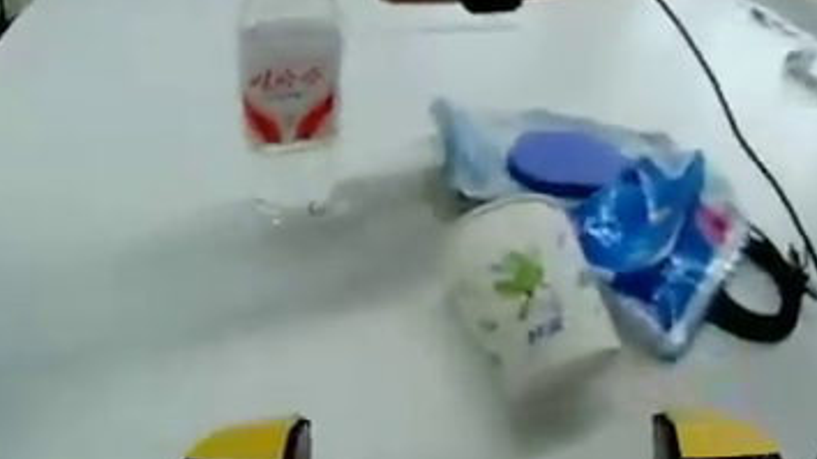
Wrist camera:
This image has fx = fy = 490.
1. Which side of the bottle at (291, 42) needs a block so the white paper cup at (522, 291) can't slide sideways into it, right or left, from the camera's view?
Right
2. To widen the gap between the bottle at (291, 42) and the white paper cup at (522, 291), which way in the picture should the bottle at (291, 42) be slid, right or left?
Left
3. Sorting items by how far they are from the camera, closest first, does the blue disc at (552, 162) come after the bottle at (291, 42)?
Yes
4. In a nearest-first ordering of the bottle at (291, 42) and the blue disc at (552, 162) by distance from the camera, would placing the blue disc at (552, 162) second be wrong or correct?
Correct
